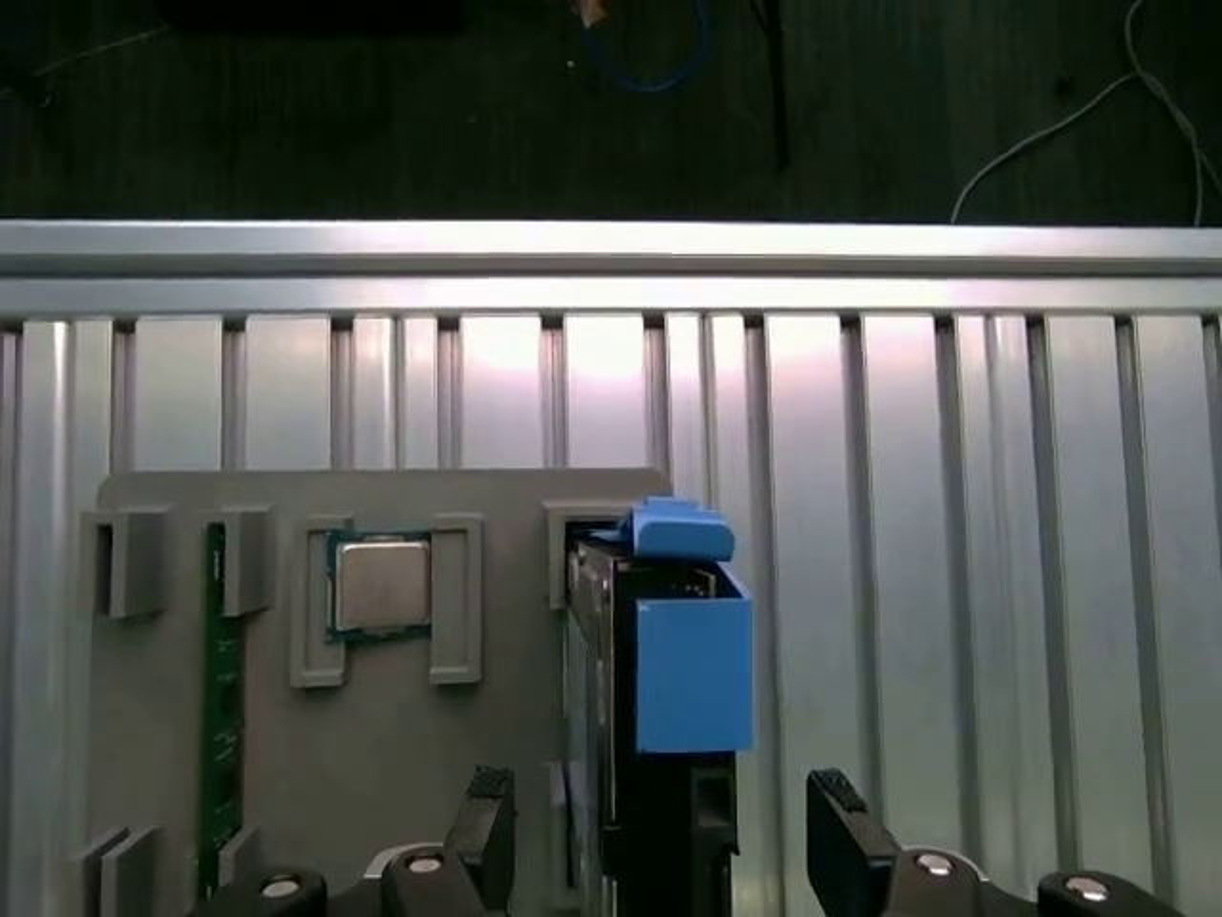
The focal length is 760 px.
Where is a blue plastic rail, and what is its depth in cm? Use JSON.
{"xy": [688, 660], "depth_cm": 13.0}
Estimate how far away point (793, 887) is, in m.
0.287
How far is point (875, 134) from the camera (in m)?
1.179
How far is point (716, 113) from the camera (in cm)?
115.8
